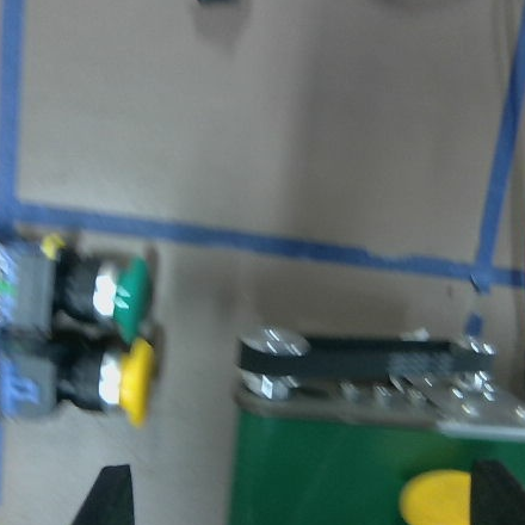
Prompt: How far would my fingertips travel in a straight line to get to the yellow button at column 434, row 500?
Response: Approx. 9.0 centimeters.

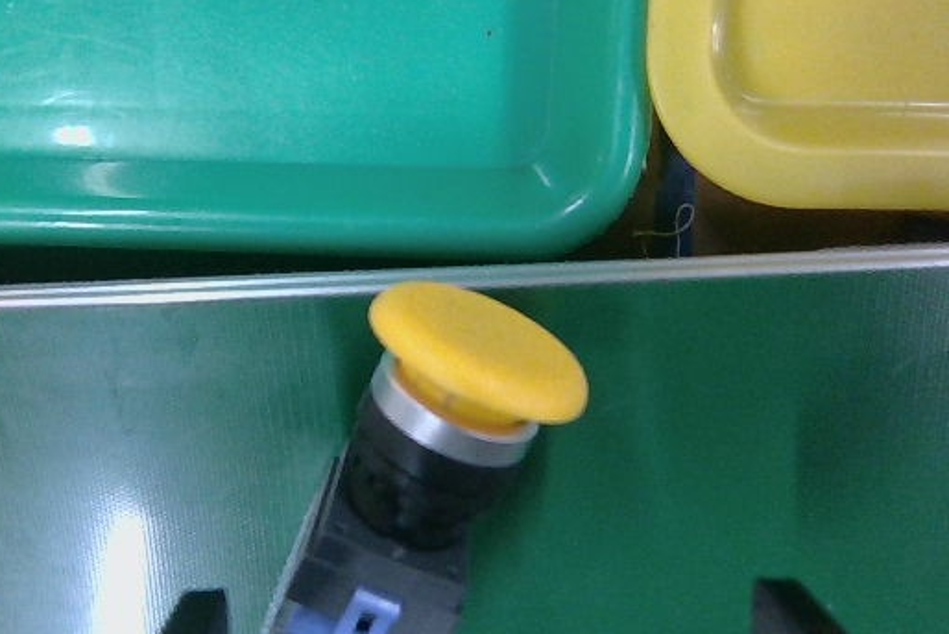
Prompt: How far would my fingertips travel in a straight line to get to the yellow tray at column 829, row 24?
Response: Approx. 16.5 centimeters.

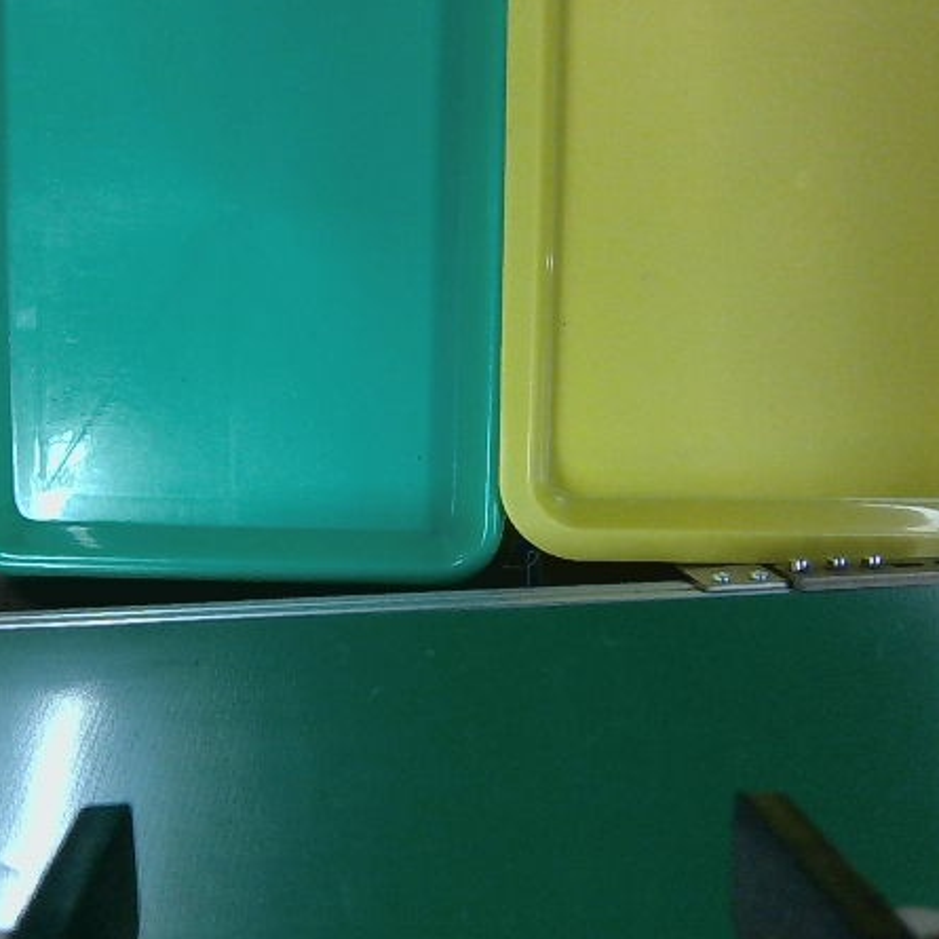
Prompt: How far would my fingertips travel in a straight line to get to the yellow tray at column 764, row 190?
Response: Approx. 37.0 centimeters.

